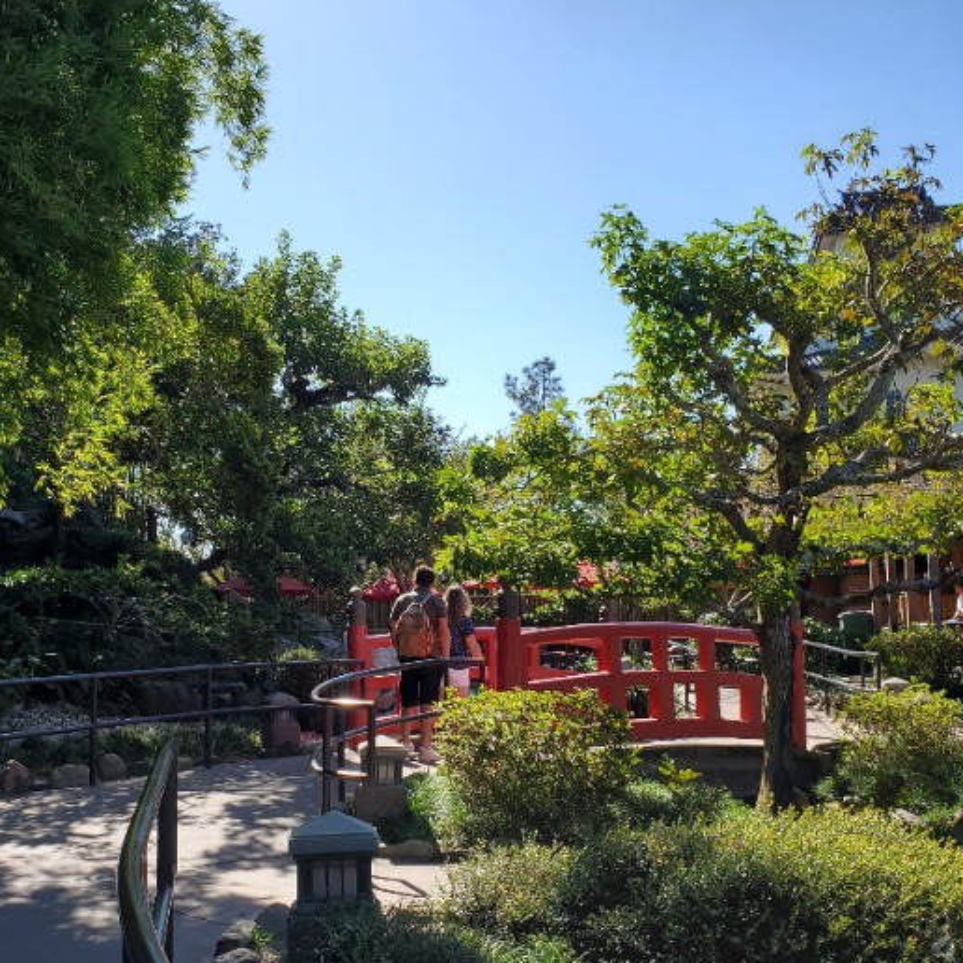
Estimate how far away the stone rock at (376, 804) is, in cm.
756.6
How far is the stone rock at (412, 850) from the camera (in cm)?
705.5
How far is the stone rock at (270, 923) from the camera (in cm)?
510.0
